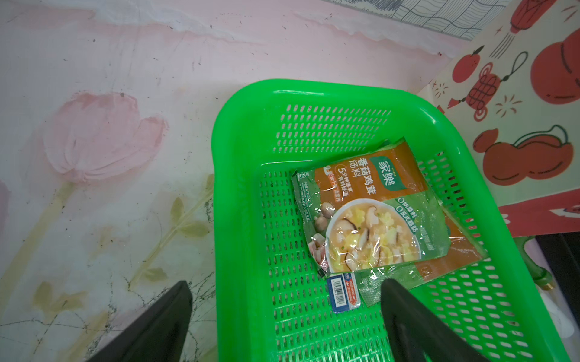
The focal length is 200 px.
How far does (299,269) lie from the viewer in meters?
0.227

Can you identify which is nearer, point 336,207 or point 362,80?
point 336,207

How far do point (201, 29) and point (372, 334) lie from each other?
1.452 ft

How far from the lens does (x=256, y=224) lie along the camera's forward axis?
0.227m

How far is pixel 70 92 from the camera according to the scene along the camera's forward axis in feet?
0.751

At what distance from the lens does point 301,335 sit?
0.203 metres

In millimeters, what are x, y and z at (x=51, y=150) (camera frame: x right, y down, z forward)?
(-237, -24, 205)

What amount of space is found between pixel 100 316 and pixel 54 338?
0.030 metres

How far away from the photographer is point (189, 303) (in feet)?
0.313

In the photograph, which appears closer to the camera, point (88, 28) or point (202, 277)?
point (202, 277)

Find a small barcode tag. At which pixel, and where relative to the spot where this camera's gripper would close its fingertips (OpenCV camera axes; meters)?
(341, 291), offset (0.062, 0.070, 0.130)

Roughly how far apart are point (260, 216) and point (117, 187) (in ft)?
0.492

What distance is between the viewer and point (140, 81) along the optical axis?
25.6 centimetres

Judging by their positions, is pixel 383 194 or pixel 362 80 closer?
pixel 383 194

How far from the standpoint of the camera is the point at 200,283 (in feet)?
0.653

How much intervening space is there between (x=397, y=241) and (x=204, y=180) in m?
0.225

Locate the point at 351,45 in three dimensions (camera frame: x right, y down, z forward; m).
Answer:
(0.128, -0.240, 0.398)

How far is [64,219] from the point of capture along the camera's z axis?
18.9 cm
